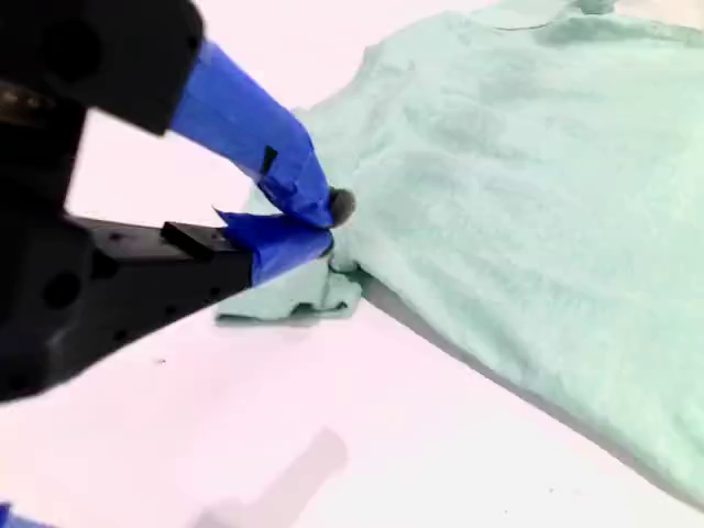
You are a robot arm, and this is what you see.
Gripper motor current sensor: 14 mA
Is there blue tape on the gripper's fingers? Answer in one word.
Yes
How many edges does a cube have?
A cube has 12 edges.
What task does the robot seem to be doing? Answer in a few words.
Handling or folding a shirt
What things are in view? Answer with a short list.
Gripper, pale green shirt, white surface
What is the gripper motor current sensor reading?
The gripper motor current sensor reads 14 mA.
Camera-to-surface at (x=538, y=458) range in cm? Leave out the unit.
11.9
How far does the surface at (x=420, y=260) lie from the point of view of this shot in cm? Leave out the unit.
15.2
